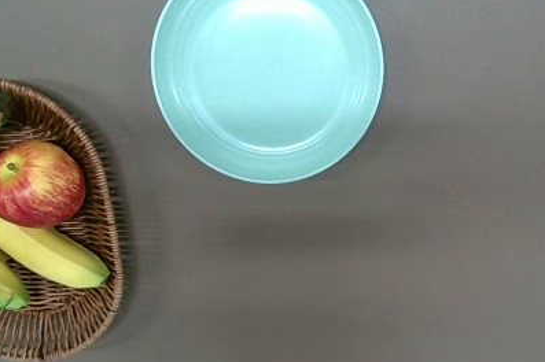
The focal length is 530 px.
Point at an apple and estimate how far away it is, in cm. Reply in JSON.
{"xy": [33, 183], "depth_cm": 43.6}
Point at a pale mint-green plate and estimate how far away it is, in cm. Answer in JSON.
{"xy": [268, 50], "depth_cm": 46.9}
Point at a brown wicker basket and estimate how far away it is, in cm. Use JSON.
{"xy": [63, 320], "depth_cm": 53.9}
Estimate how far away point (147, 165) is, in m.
0.50
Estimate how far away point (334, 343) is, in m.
0.56
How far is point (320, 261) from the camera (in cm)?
53.3
